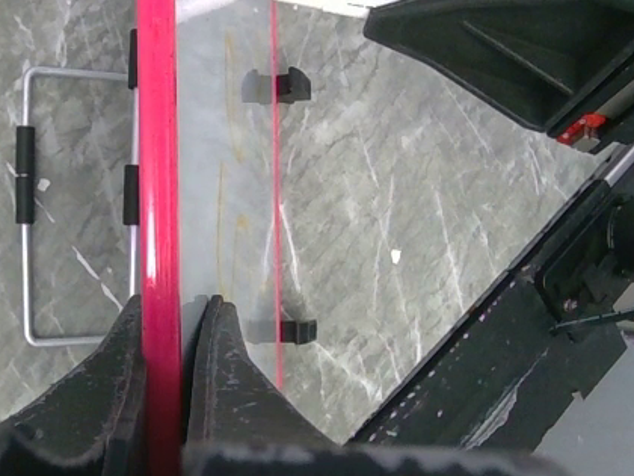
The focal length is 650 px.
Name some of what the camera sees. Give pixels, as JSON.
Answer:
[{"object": "wire stand", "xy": [24, 218]}]

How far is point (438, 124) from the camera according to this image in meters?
0.49

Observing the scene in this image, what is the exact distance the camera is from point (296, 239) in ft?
1.40

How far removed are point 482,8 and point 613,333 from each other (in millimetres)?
420

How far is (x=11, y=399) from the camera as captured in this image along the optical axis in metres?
0.33

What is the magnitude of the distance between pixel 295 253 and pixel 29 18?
0.21 m

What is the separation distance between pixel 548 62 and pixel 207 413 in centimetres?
21.2

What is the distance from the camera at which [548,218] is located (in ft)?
1.81

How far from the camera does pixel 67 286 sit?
348 mm

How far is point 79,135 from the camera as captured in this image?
35.3 cm

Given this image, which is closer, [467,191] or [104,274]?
[104,274]

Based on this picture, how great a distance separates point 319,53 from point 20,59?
19.4cm

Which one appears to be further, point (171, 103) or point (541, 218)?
point (541, 218)

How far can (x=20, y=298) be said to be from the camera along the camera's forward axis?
334 mm

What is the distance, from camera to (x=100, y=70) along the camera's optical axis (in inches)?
14.13

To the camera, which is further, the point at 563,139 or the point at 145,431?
the point at 563,139

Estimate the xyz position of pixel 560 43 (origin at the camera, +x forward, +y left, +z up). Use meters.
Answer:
(0.246, -0.084, 0.069)

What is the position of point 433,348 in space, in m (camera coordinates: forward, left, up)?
(0.492, -0.082, -0.080)
